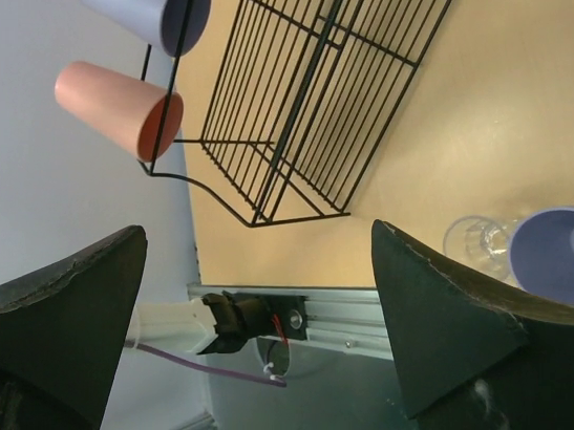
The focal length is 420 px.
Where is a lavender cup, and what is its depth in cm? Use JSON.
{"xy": [144, 5], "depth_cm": 37.7}
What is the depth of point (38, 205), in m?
0.788
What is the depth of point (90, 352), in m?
0.105
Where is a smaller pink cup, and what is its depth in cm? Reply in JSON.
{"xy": [118, 110], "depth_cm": 43.1}
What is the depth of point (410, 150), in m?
0.487
